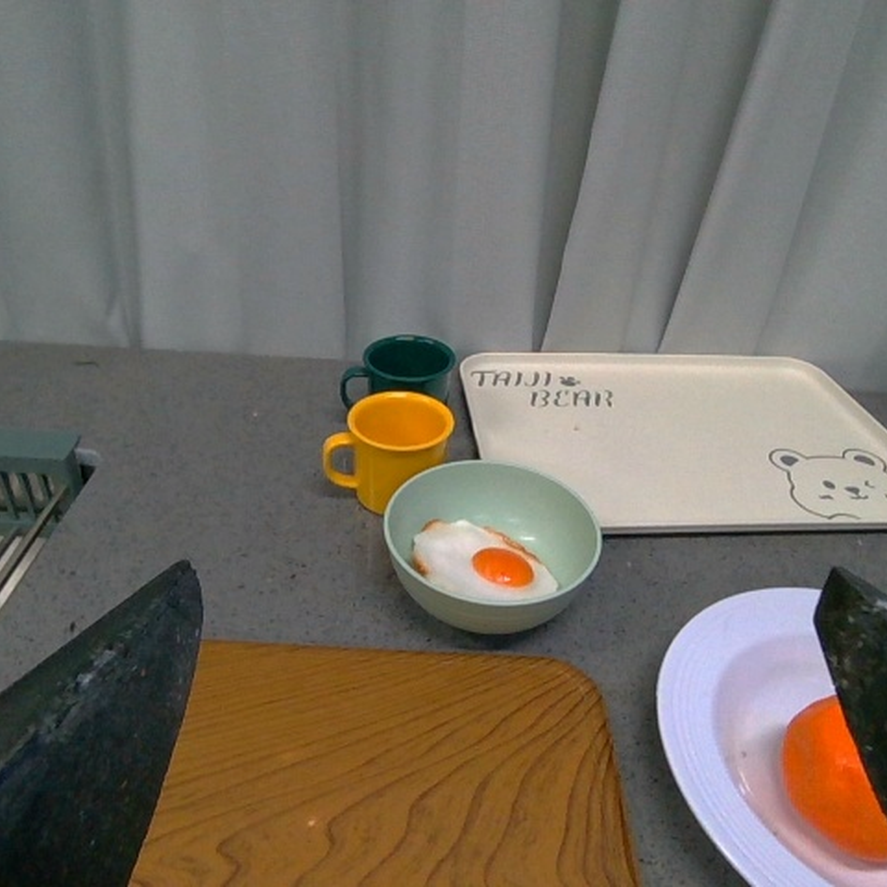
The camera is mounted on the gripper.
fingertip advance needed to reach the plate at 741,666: 22.1 centimeters
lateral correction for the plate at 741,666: 16.4 centimeters to the right
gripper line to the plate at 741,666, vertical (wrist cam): 24.5 centimeters down
